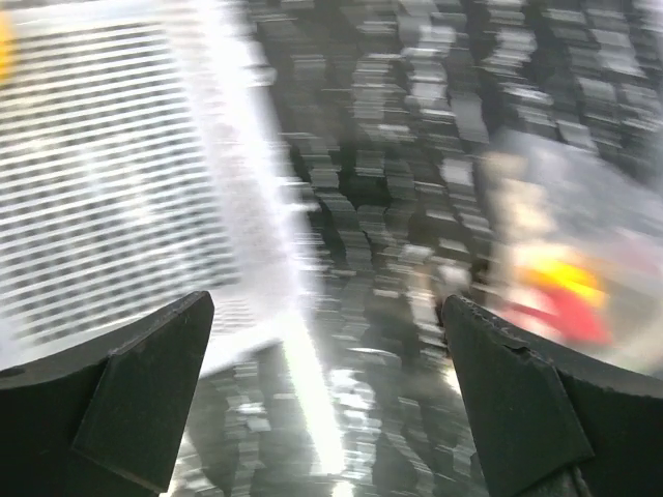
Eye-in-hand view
The point at x=65, y=162 is it farther from camera than the point at x=565, y=278?
no
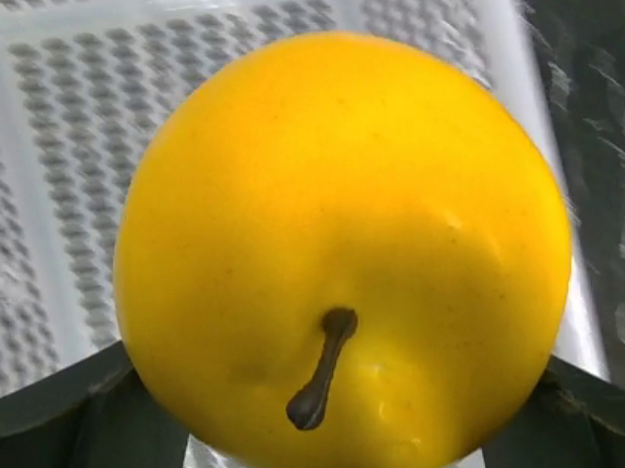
The point at x=509, y=137 is it farther from camera than the point at x=2, y=57?
no
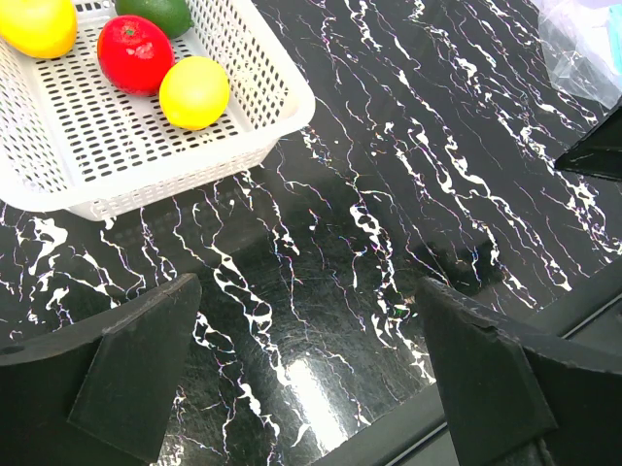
The point at x=556, y=381 is it farther from camera than the point at x=229, y=174?
no
